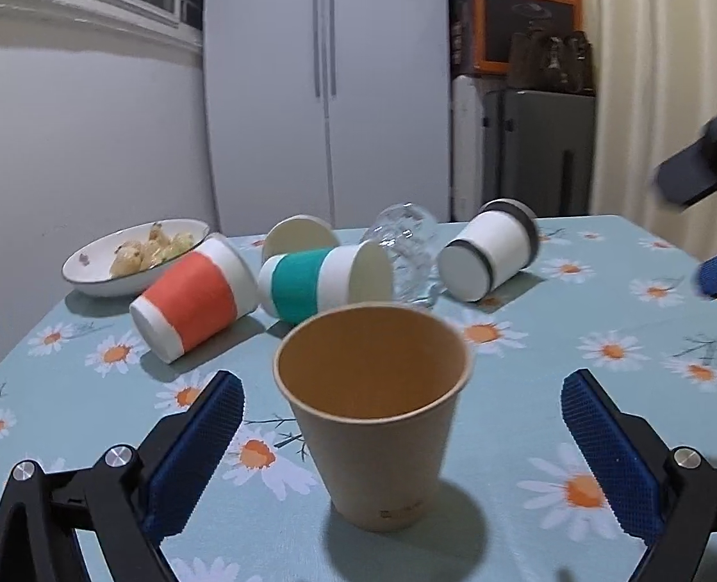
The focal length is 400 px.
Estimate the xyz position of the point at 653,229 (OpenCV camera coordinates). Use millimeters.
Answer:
(866, -172, 925)

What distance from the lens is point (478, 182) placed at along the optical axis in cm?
139.7

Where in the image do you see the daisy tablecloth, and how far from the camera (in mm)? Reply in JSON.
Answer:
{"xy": [531, 561], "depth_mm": 130}

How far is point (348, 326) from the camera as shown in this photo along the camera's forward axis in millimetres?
169

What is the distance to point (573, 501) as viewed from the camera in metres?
0.153

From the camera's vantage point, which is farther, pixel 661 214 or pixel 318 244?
pixel 661 214

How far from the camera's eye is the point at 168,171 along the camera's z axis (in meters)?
1.195

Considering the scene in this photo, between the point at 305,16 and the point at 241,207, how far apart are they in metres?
0.842

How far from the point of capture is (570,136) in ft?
3.389

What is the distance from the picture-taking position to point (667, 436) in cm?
16.9

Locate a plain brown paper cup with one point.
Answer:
(374, 413)

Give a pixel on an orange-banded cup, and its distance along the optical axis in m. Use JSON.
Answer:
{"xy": [195, 295], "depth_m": 0.277}

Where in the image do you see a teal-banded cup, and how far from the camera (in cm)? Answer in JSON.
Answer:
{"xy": [326, 282], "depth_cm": 27.0}

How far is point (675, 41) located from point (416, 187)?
3.814 ft

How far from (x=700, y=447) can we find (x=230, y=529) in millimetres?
261

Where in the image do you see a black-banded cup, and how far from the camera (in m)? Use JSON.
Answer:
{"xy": [489, 250], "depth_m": 0.319}

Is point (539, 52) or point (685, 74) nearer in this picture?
point (685, 74)

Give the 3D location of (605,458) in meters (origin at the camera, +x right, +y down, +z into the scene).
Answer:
(0.058, 0.042, 0.076)

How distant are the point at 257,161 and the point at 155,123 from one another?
1.721 ft

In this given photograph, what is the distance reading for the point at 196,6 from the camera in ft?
4.129

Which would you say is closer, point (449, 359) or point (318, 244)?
point (449, 359)

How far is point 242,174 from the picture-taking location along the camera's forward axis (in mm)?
1560
